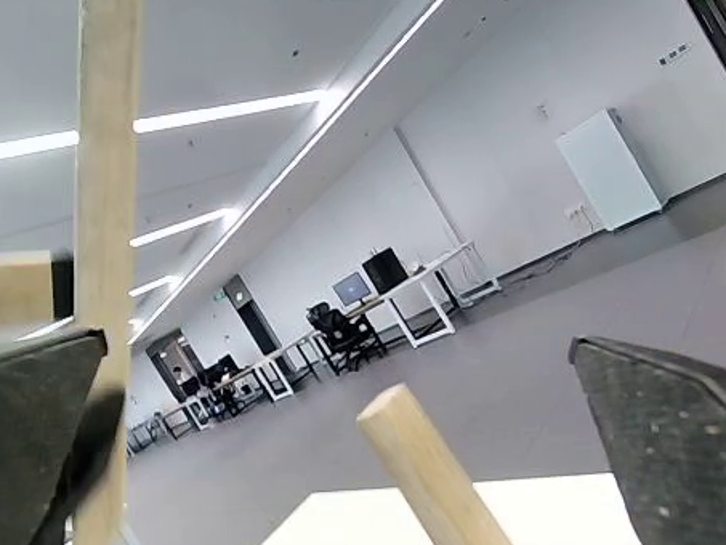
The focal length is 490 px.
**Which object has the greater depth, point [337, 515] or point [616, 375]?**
point [337, 515]

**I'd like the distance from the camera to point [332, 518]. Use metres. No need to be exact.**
0.71

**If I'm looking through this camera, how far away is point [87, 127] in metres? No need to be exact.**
0.16

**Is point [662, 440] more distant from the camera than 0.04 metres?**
yes

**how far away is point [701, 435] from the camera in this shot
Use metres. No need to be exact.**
0.06

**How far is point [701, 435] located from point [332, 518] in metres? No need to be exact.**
0.74

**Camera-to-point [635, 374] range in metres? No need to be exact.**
0.08

